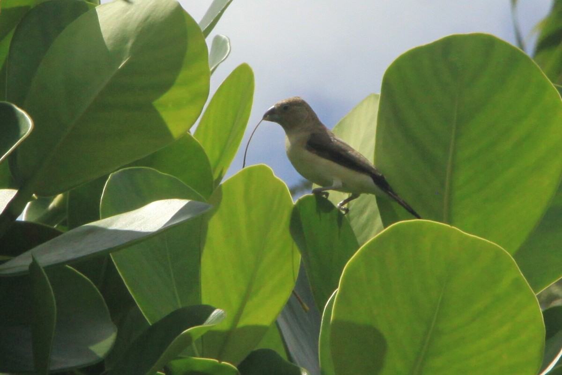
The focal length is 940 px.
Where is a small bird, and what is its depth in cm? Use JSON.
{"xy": [327, 155], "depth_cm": 48.8}
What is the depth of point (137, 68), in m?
0.27
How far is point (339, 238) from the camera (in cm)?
27.8
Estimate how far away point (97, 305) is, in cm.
26.5
